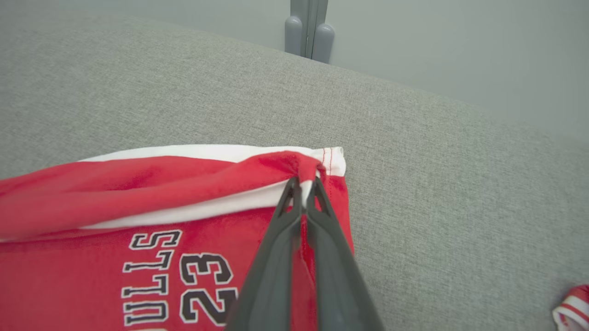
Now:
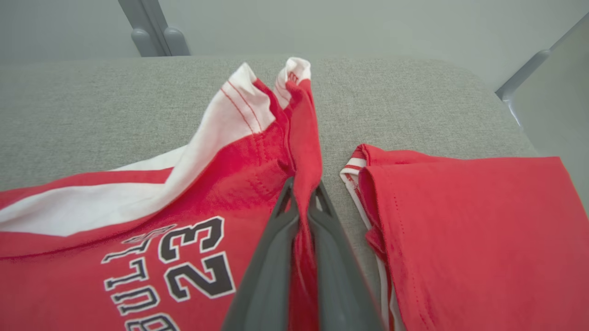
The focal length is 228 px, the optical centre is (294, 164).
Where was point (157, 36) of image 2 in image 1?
[308, 29]
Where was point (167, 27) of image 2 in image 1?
[323, 23]
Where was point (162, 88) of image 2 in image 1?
[354, 117]
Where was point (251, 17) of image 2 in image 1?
[414, 37]
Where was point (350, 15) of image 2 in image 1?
[529, 68]
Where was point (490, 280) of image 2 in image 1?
out of view
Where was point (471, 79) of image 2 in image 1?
out of view
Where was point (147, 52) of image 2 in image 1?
[292, 41]
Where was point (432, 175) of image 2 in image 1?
out of view
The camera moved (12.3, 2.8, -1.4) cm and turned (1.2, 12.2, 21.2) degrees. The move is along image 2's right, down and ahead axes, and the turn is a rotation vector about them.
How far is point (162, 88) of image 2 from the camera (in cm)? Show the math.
In image 1: (354, 117)
Lens distortion: small
With the camera's turn undone = (354, 117) rotated by (-1.2, -12.2, -21.2) degrees = (286, 114)
Shift in x = 286 − 162 = 124 px
Pixels from centre = 286 − 294 = -8 px
Depth = (focal length × move right − pixels from centre × move ahead) / shift = (228 × 12.3 − (-8) × (-1.4)) / 124 = (2804.4 − 11.2) / 124 = 2793.2 / 124 = 22.5 cm
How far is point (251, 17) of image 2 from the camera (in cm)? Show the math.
In image 1: (414, 37)
Lens distortion: small
With the camera's turn undone = (414, 37) rotated by (-1.2, -12.2, -21.2) degrees = (310, 27)
Shift in x = 310 − 251 = 59 px
Pixels from centre = 310 − 294 = 16 px
Depth = (focal length × move right − pixels from centre × move ahead) / shift = (228 × 12.3 − 16 × (-1.4)) / 59 = (2804.4 − (-22.4)) / 59 = 2826.8 / 59 = 47.9 cm
